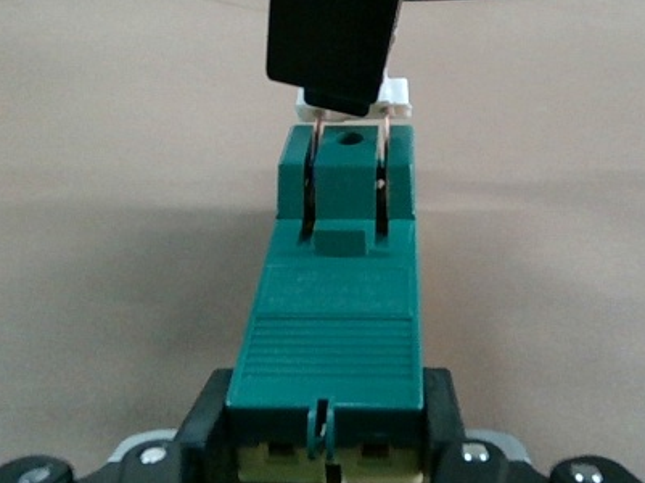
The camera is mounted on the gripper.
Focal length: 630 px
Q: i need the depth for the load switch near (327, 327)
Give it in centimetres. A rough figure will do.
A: 15 centimetres.
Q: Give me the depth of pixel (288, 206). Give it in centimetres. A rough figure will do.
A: 19 centimetres.
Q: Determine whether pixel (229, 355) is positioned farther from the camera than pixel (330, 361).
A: Yes.
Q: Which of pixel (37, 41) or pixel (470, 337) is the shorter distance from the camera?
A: Pixel (470, 337).
